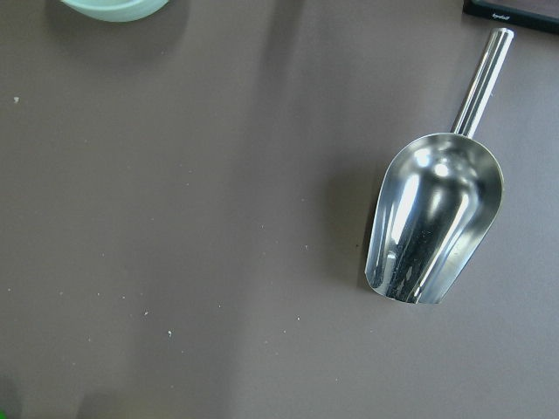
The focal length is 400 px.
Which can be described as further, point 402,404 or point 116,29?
point 116,29

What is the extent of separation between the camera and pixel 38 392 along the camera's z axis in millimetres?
347

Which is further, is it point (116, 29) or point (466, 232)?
point (116, 29)

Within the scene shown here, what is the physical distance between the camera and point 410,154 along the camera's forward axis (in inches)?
13.14

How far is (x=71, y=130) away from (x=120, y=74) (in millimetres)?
68

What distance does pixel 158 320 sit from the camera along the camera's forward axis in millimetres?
355

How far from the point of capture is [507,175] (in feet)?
1.219

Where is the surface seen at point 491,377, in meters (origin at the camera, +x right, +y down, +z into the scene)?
(0.186, 0.149, 0.355)

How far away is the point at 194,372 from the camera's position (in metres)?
0.351

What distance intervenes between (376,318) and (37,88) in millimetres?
373

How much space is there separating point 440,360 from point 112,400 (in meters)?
0.288

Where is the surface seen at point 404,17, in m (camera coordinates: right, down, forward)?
(0.118, -0.182, 0.385)

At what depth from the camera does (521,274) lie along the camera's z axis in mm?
363

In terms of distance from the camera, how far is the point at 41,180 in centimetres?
36.4

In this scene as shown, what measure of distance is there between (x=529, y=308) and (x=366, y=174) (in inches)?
7.43

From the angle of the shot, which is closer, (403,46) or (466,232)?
(466,232)

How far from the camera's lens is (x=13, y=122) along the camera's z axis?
36.9cm

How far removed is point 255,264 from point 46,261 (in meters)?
0.185

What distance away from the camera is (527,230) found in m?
0.367

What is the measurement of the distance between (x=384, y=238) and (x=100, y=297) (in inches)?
9.98

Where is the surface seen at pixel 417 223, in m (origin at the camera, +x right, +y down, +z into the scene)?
(0.118, 0.014, 0.348)
